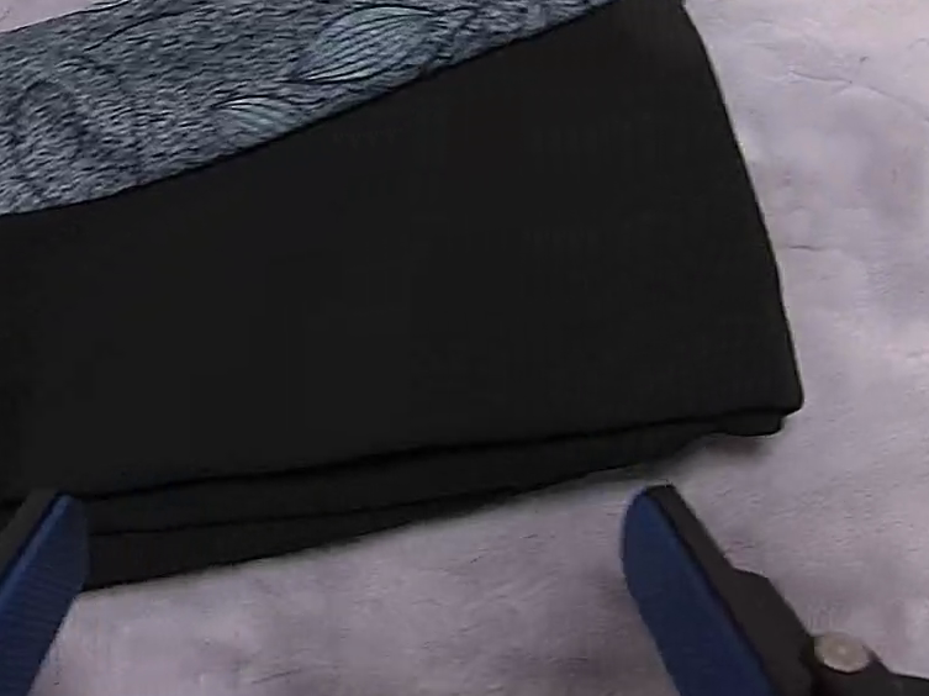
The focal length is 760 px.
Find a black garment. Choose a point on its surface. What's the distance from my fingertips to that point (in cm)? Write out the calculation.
Where the fingertips would meet: at (361, 502), depth ≈ 12.9 cm
Black garment: at (496, 279), depth ≈ 16.9 cm
Ahead = object depth - fingertip depth = 16.9 - 12.9 = 4.0 cm
Right of the fingertips ≈ 3.1 cm
Down from the fingertips ≈ -3.9 cm
Straight-line distance = sqrt(ahead^2 + right^2 + down^2) = sqrt(4.0^2 + 3.1^2 + (-3.9)^2) = 6.4 cm
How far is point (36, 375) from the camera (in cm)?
20.3
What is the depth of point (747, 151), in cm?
18.9
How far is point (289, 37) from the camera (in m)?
0.201
